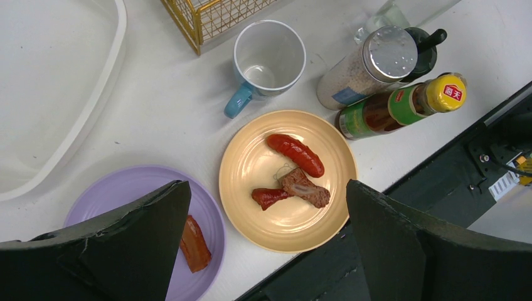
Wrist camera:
**Question:** aligned with the blue mug within 3 centimetres? Answer yes or no.
**Answer:** No

**Question:** Question for the scene: gripper goes 4 centimetres ahead in its facing direction — is the yellow plate at [290, 228] still beyond it? Answer yes or no.
**Answer:** Yes

**Question:** For the purple plate at [133, 181], what's the left/right correction for the gripper? Use a full sentence.
**Answer:** Taken left-right from the claw, the purple plate at [133, 181] is located 18 centimetres to the left.

**Question:** In the photo, does the yellow plate at [290, 228] appear to the left of the hand? Answer yes or no.
**Answer:** No

**Question:** how far do the fingers have to go forward to get to the blue mug
Use a full sentence.
**Answer:** Along the tool axis, the blue mug sits beyond the tool tip by 25 centimetres.

